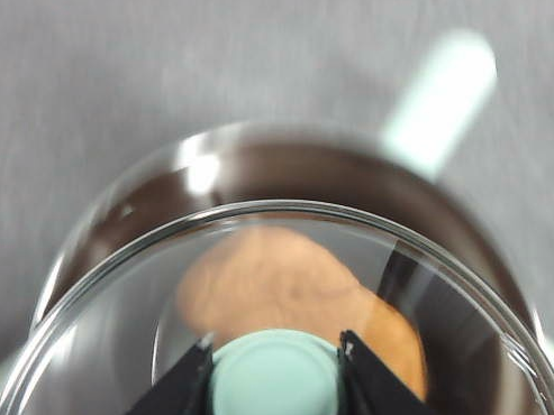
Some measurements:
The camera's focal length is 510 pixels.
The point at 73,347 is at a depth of 15 cm.
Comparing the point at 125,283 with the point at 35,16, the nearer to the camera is the point at 125,283.
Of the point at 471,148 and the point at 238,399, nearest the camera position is the point at 238,399.
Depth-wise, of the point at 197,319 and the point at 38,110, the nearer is the point at 197,319.
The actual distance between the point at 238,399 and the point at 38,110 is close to 33 cm.
